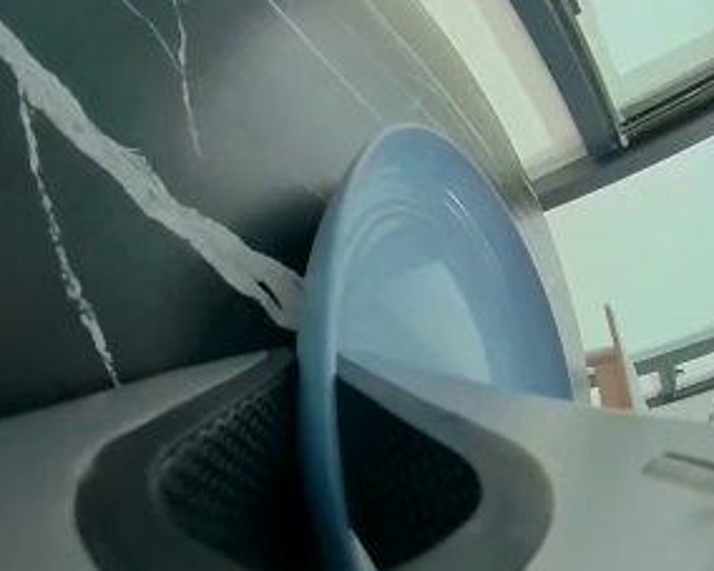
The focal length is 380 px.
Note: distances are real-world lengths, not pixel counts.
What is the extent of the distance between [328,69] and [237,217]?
0.126 metres

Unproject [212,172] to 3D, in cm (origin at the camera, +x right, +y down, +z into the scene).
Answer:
(-4.6, -3.5, 11.1)

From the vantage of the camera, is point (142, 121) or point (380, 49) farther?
point (380, 49)

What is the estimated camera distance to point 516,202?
18.41 inches

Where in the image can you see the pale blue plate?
(436, 285)

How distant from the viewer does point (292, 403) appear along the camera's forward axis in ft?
0.368

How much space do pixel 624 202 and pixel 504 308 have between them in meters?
1.080

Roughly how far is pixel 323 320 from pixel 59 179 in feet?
0.259

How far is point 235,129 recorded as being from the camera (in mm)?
123

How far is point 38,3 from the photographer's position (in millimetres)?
66

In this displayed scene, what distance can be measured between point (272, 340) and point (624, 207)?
1.257 m

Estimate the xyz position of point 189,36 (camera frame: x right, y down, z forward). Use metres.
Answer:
(-0.062, -0.091, 0.112)

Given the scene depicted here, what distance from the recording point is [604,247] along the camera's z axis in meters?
1.186

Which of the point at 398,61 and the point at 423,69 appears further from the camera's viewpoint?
the point at 423,69

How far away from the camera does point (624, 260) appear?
1232mm

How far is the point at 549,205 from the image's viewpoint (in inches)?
41.03

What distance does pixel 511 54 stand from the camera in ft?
2.471
